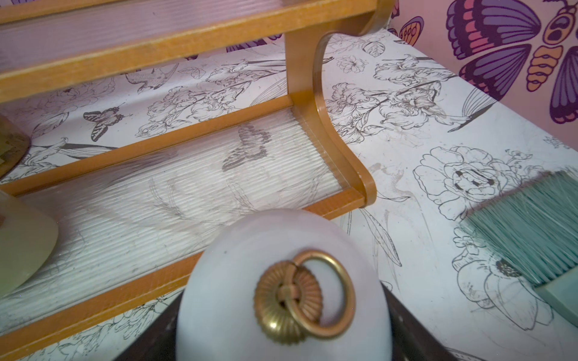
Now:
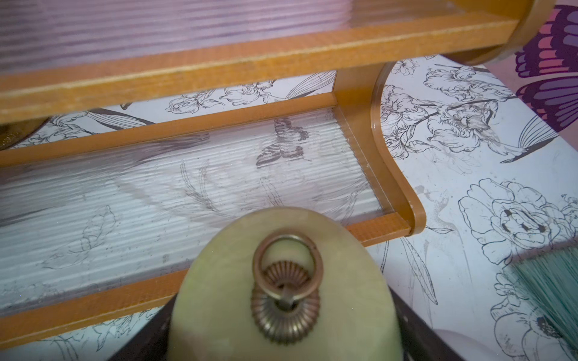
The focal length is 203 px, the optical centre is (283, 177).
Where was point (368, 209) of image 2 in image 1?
[329, 190]
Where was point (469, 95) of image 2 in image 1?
[414, 80]
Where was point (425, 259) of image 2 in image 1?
[386, 227]
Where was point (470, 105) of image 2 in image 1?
[416, 88]
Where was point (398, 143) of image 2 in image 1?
[354, 129]
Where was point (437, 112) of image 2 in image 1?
[387, 98]
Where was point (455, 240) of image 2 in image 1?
[412, 205]
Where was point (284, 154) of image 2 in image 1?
[248, 155]
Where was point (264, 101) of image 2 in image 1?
[227, 113]
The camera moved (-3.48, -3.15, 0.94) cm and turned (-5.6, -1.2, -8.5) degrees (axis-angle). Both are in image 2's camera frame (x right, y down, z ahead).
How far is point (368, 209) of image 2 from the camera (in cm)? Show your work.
Same point in image 1: (329, 190)
Lens distortion: small
Without the rotation = (329, 190) rotated by (5.6, 1.2, 8.5) degrees = (332, 177)
Disparity in x = 332 - 368 = -36 px
Pixels from centre = 332 - 283 = 49 px
Depth = (focal length * move right - pixels from centre * move ahead) / disparity = (203 * (-3.48) - 49 * 0.94) / (-36) = (-706.44 - 46.06) / (-36) = -752.5 / (-36) = 20.9 cm
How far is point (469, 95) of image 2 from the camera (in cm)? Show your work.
Same point in image 1: (414, 80)
Lens distortion: small, but non-square pixels can throw off triangulation
Depth ≈ 30.9 cm
